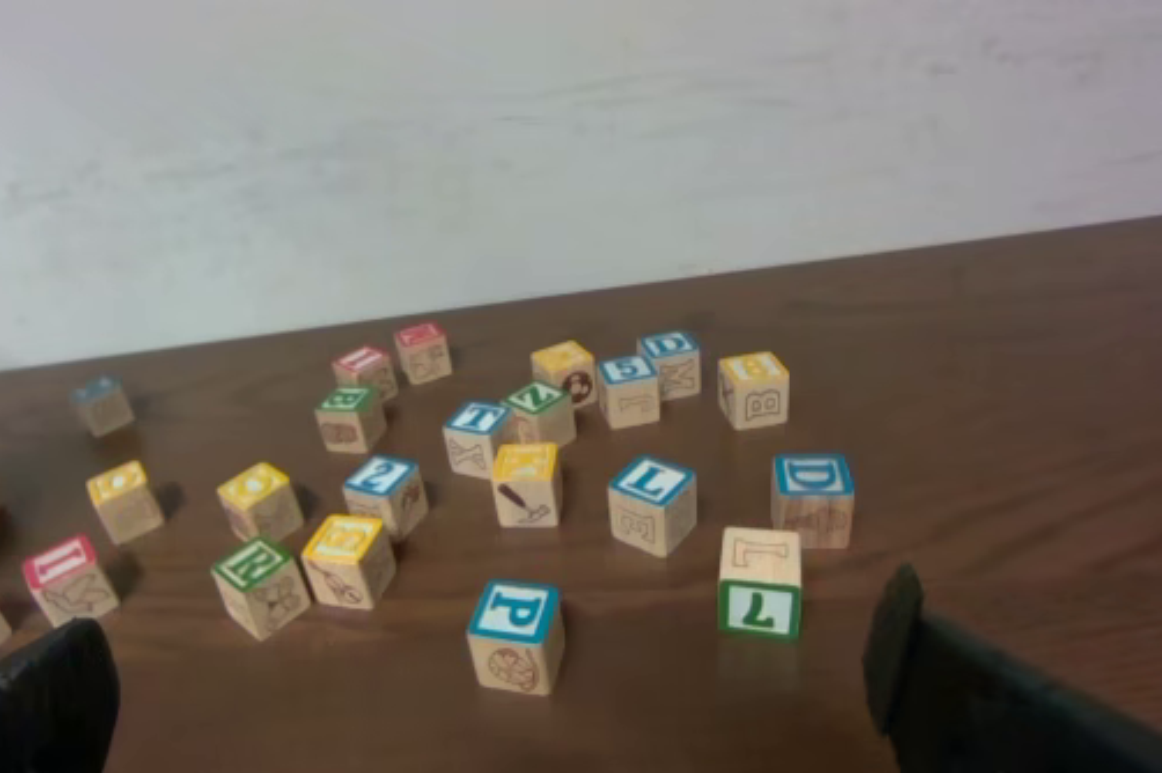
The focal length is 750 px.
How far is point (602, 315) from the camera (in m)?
0.57
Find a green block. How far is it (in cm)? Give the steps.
Pixel: (758, 605)
Edges: (718, 605), (798, 614)
Size in pixels = sqrt((798 - 718)^2 + (614 - 605)^2) = 81 px
Real size ≈ 3.0 cm
Distance = focal length * real size / size in pixels = 750 * 3.0 / 81 = 27.8 cm
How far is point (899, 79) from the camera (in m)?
0.53
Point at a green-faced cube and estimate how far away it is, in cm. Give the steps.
Pixel: (258, 577)
Edges: (236, 549), (286, 622)
Size in pixels = sqrt((286 - 236)^2 + (622 - 549)^2) = 88 px
Real size ≈ 4.0 cm
Distance = focal length * real size / size in pixels = 750 * 4.0 / 88 = 34.1 cm
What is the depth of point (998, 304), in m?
0.50
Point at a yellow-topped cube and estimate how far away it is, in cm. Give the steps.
Pixel: (526, 466)
Edges: (526, 445), (526, 526)
Size in pixels = 526 - 445 = 81 px
Real size ≈ 4.0 cm
Distance = focal length * real size / size in pixels = 750 * 4.0 / 81 = 37.0 cm
